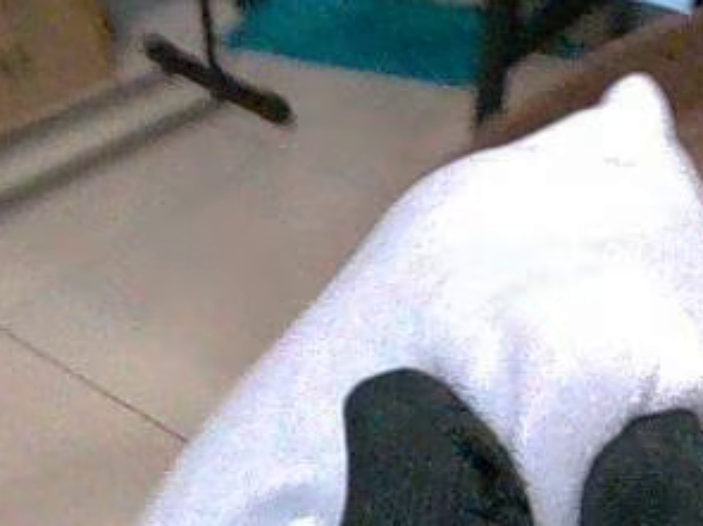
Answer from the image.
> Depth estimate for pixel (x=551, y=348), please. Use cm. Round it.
about 8 cm
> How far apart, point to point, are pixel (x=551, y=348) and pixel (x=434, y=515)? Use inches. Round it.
about 1 in
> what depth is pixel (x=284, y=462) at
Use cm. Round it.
about 10 cm
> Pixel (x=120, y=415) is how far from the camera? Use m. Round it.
about 1.16 m
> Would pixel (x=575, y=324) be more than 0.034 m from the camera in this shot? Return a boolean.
true
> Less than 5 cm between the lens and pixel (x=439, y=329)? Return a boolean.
false
